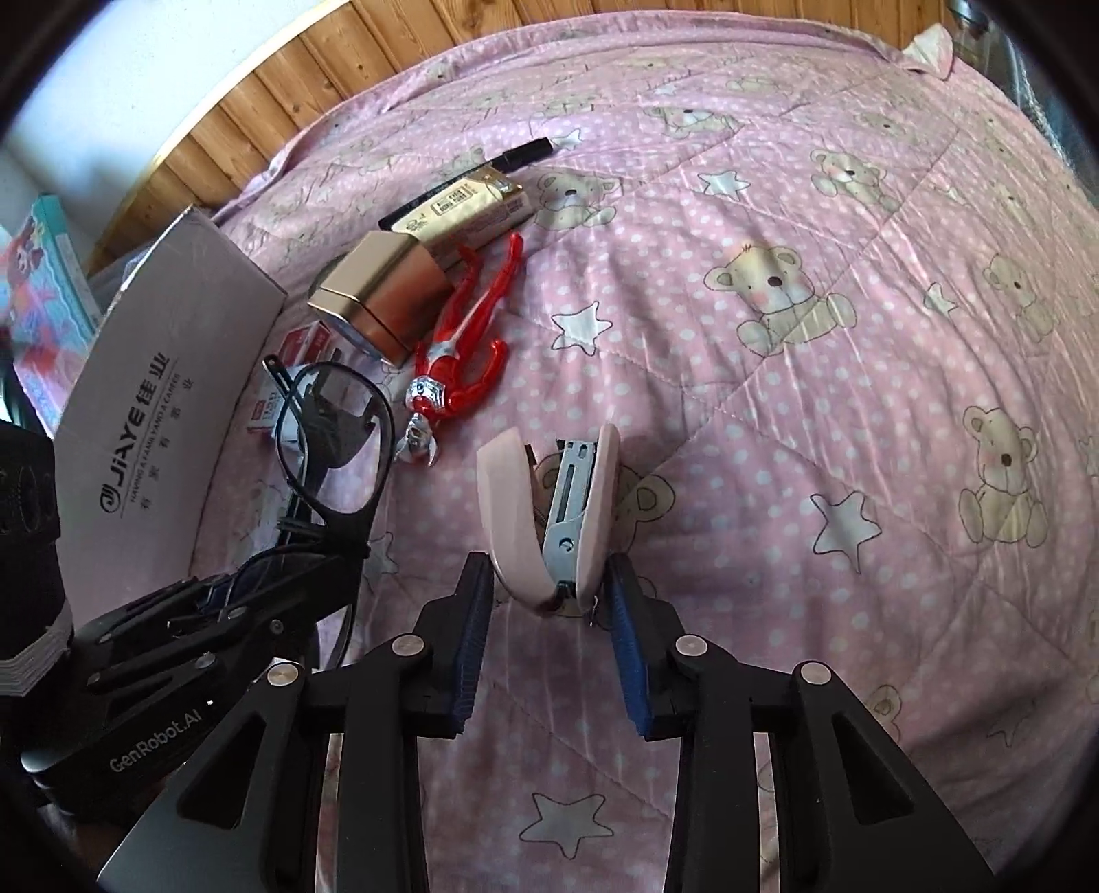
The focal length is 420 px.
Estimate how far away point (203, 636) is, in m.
0.079
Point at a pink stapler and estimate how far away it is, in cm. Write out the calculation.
Pixel: (558, 569)
Edges: (480, 512), (611, 520)
Size in the image = sqrt((611 - 480)^2 + (520 - 512)^2) = 131 px
True size ≈ 3.7 cm
Depth = focal length * true size / size in the image = 420 * 3.7 / 131 = 11.9 cm
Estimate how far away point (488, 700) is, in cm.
12.6
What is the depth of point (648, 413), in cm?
14.8
